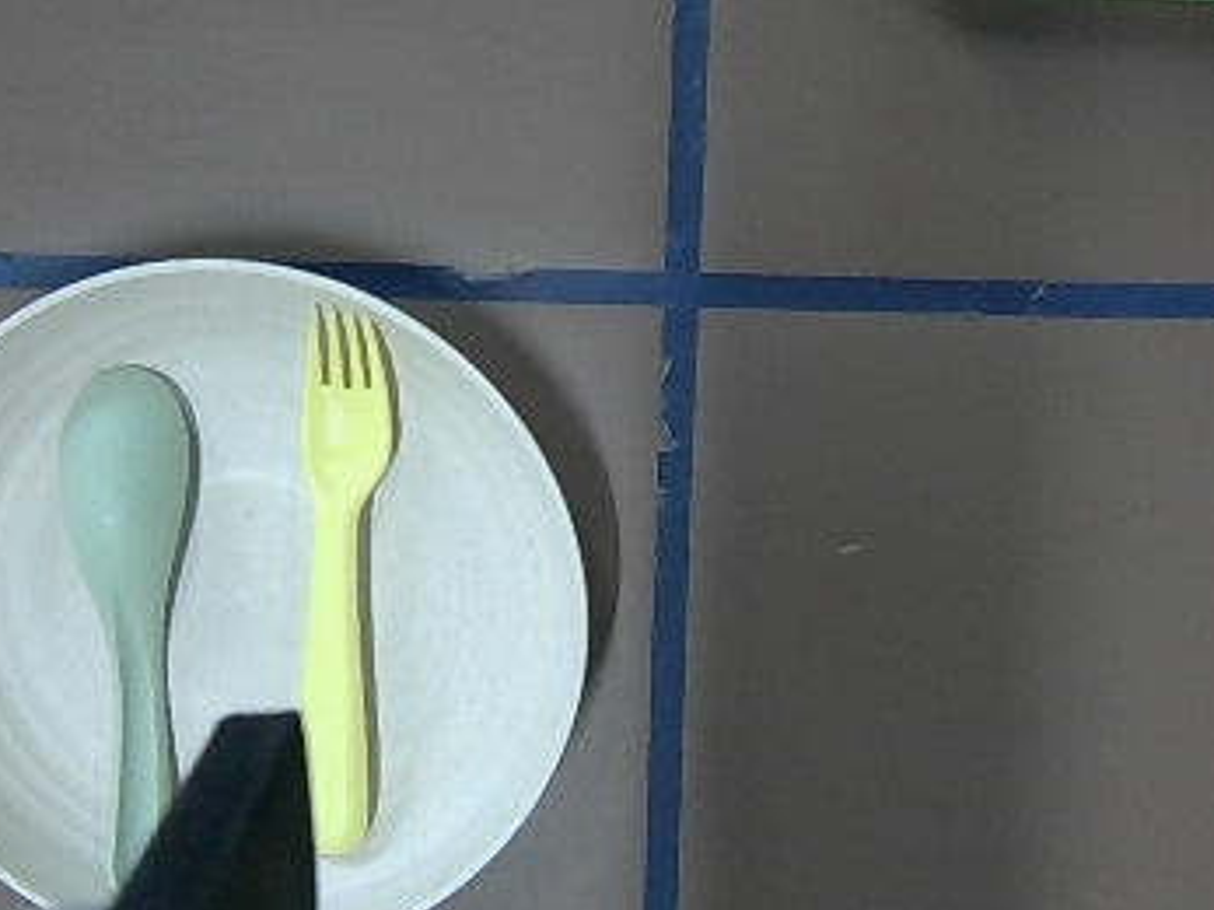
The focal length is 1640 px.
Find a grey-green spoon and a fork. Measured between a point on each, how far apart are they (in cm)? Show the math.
Grey-green spoon: at (127, 439), depth ~ 45.6 cm
Fork: at (351, 369), depth ~ 45.5 cm
Difference in the image plane ~ 6.6 cm
Depth difference = 45.6 - 45.5 = 0.1 cm
Straight-line distance = sqrt(difference in the image plane**2 + depth difference**2) = sqrt(6.6**2 + 0.1**2) = 6.6 cm
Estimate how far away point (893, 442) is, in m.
0.47
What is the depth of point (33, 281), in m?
0.46
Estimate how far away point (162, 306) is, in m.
0.45
